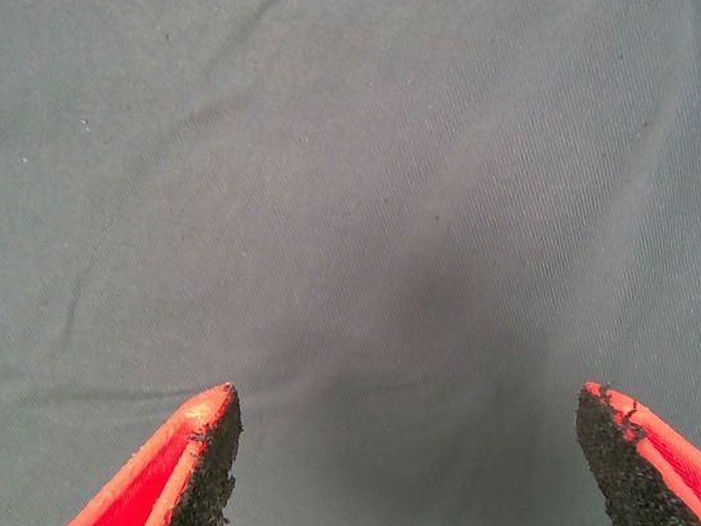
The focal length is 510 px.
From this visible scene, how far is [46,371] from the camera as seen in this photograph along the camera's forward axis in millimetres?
182

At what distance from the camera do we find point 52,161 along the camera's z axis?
16.7 centimetres

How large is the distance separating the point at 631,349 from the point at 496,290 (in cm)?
5.8

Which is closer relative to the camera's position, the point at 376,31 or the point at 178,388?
the point at 376,31

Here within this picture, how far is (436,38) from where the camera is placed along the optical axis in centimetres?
16.2

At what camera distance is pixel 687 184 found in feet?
0.564

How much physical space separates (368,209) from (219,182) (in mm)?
50

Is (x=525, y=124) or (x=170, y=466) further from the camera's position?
(x=525, y=124)

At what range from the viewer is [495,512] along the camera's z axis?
0.196 metres

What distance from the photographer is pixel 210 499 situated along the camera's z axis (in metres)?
0.079

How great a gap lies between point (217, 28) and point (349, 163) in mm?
58

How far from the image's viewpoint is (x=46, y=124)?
0.165 metres

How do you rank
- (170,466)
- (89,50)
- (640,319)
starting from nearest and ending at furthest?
(170,466) < (89,50) < (640,319)

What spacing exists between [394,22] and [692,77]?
3.97 inches

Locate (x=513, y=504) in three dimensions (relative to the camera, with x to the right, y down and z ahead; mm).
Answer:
(66, 97, 196)

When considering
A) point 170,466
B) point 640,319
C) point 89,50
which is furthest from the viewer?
point 640,319

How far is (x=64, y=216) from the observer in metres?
0.171

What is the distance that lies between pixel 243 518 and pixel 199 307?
0.089 metres

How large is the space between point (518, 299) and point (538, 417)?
48mm

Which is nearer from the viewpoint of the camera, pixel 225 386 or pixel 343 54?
pixel 225 386

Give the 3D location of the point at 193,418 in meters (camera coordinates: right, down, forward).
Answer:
(-0.026, 0.026, 0.082)

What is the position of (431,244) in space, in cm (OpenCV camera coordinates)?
(2.8, -0.6, 17.5)

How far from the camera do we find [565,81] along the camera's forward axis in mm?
165
